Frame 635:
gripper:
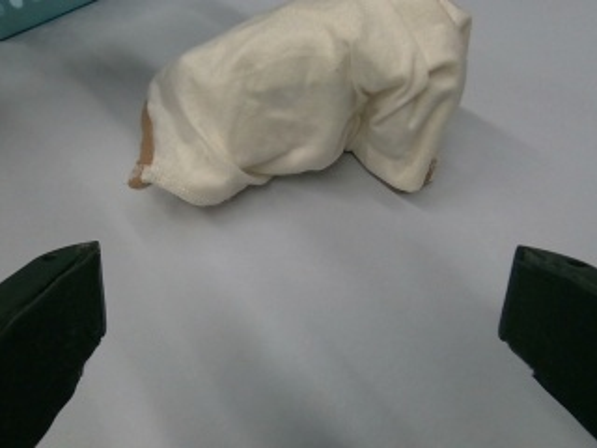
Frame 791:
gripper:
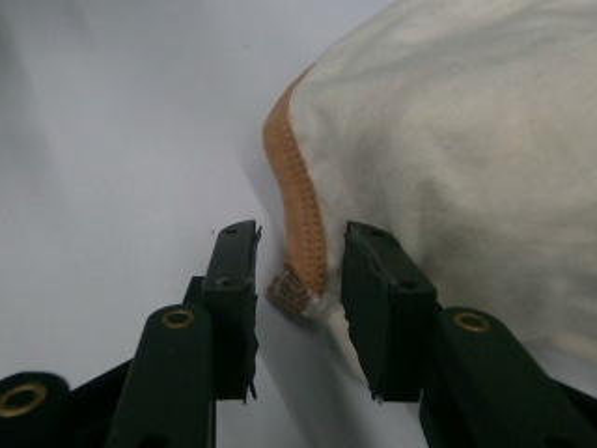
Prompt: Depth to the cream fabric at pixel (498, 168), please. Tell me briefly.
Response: 0.076m, roughly.

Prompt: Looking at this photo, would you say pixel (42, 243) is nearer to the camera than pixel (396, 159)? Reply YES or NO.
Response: NO

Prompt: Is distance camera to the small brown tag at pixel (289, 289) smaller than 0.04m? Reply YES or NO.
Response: NO

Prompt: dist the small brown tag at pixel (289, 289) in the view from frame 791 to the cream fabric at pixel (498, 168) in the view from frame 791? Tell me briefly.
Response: Somewhere around 0.049m.

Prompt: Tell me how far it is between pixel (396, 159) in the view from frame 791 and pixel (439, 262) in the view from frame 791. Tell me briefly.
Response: Best guess: 0.021m.

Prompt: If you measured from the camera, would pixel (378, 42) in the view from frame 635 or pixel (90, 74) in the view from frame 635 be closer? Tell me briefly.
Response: That would be pixel (378, 42) in the view from frame 635.

